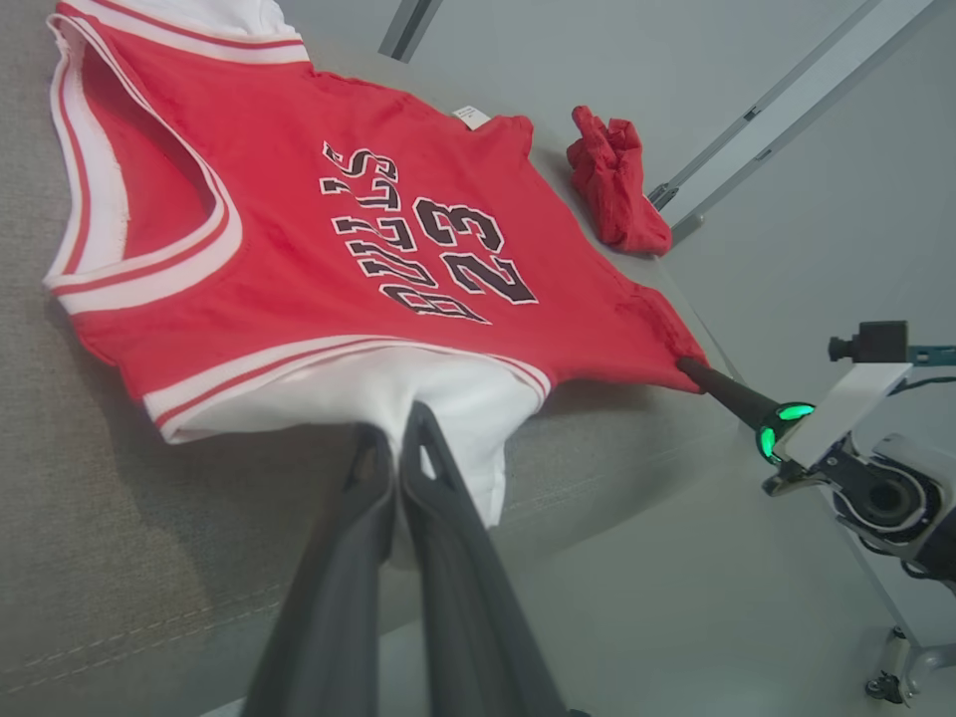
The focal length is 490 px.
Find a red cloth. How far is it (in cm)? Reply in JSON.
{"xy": [607, 180], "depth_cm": 48.1}
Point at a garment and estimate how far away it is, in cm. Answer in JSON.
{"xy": [329, 265], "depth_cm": 24.5}
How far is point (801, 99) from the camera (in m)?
1.110
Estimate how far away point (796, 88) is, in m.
1.117
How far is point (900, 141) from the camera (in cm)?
95.6
